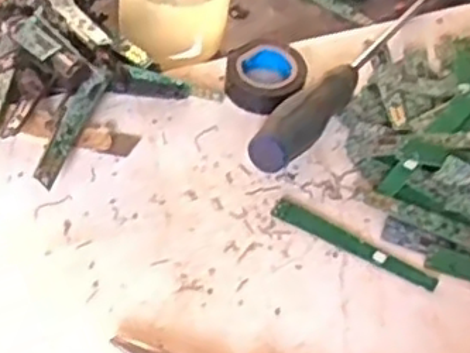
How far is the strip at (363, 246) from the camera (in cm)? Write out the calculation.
Endpoints: (274, 204), (436, 285)
Real size ≈ 10.5 cm
Size in the image = √((436 − 274)² + (285 − 204)²) = 181 px
Focal length ≈ 790 px
Distance = focal length × real size ÷ size in the image = 790 × 10.5 ÷ 181 = 45.8 cm
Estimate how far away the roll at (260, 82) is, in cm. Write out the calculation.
Endpoints: (224, 77), (306, 77)
Real size ≈ 5.4 cm
Size in the image = 306 − 224 = 82 px
Distance = focal length × real size ÷ size in the image = 790 × 5.4 ÷ 82 = 52.0 cm
